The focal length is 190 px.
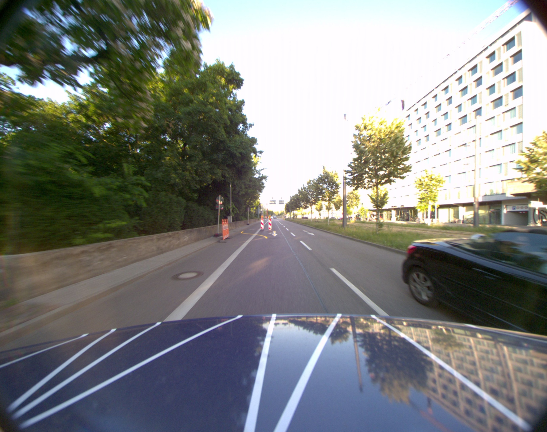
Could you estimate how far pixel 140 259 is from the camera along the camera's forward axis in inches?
248

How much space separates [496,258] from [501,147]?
47.5 metres

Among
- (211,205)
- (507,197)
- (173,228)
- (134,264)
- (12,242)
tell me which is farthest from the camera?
(507,197)

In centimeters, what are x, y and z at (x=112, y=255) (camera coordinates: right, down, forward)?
(-437, 101, 519)

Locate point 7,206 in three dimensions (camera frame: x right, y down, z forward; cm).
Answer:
(-571, -25, 410)

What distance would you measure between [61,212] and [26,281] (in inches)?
86.1

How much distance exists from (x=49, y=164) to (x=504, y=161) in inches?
2019

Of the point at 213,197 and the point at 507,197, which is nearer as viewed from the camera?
the point at 213,197

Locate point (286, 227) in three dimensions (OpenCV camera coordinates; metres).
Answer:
(1.65, 1.26, 26.71)

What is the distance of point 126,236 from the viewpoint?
22.1 feet

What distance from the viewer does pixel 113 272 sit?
5.22m

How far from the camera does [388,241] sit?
9541 mm

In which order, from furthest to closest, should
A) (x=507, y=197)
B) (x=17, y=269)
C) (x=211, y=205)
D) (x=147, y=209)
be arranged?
(x=507, y=197)
(x=211, y=205)
(x=147, y=209)
(x=17, y=269)

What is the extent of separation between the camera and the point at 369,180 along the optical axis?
1071 centimetres

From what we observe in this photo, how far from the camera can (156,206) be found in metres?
10.2

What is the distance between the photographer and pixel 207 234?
41.6ft

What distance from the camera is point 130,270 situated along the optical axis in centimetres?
580

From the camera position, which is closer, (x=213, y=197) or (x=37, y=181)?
(x=37, y=181)

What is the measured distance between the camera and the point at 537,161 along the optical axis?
12526mm

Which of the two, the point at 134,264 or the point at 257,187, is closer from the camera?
the point at 134,264

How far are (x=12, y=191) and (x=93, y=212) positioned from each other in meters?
1.60

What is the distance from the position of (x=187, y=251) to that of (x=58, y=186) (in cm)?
467

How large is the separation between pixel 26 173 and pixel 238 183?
43.8 feet
